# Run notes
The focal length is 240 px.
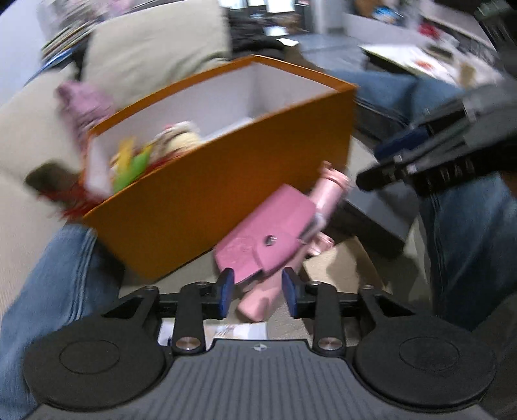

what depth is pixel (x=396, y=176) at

Close to 0.134 metres.

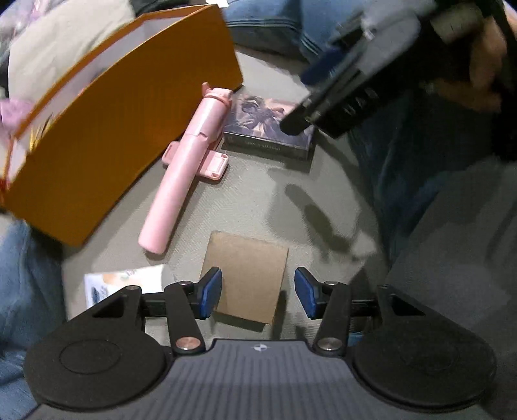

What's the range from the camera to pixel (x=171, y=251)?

It's 0.208 metres away.

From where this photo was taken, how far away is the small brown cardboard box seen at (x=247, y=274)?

It's roughly 0.141 metres from the lens.

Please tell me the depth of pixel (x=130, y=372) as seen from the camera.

0.045 metres from the camera.

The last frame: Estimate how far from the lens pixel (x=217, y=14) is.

Pixel (x=217, y=14) sits about 0.179 metres away.

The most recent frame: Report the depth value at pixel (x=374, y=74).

I'd say 0.077 metres.

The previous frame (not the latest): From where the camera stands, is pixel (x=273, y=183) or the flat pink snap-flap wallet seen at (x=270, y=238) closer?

The flat pink snap-flap wallet seen at (x=270, y=238) sits closer.

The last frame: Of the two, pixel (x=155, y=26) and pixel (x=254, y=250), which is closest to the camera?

Pretty sure it's pixel (x=254, y=250).

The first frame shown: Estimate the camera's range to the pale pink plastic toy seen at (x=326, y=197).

Depth: 0.235 metres.

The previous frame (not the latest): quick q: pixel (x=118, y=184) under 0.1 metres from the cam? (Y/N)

N.

